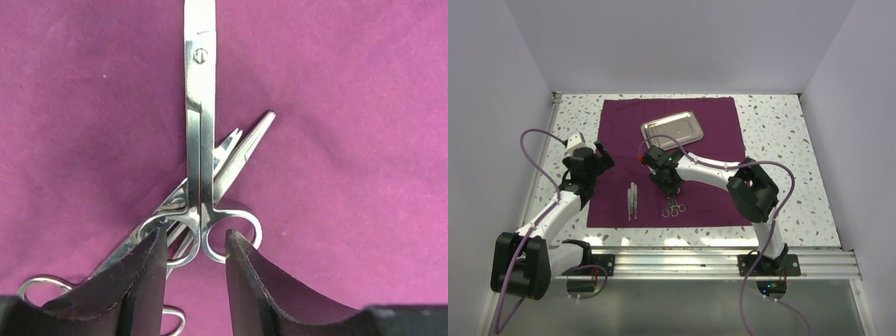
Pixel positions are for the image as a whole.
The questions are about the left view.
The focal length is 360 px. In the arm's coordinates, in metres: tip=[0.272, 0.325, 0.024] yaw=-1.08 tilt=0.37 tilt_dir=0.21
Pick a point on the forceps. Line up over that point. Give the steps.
Forceps: pixel (240, 150)
Going straight down, the gripper lands at: (193, 227)
Offset right in the image ≈ 0.017 m
Offset up in the image ≈ 0.035 m
Image right, in the arm's axes = (cos(yaw), sin(yaw)) = (cos(-1.08), sin(-1.08)) = (0.471, -0.882)
Image up, in the arm's axes = (-sin(yaw), cos(yaw)) = (0.882, 0.471)
Move = offset right * image right + offset up * image up = 0.017 * (0.471, -0.882) + 0.035 * (0.882, 0.471) = (0.039, 0.001) m
Goal = tip + move = (0.272, 0.325) + (0.039, 0.001) = (0.311, 0.326) m
Length of the move = sqrt(0.039^2 + 0.001^2) = 0.039 m
Already lined up (within 0.02 m)? 0.039 >= 0.02, so no
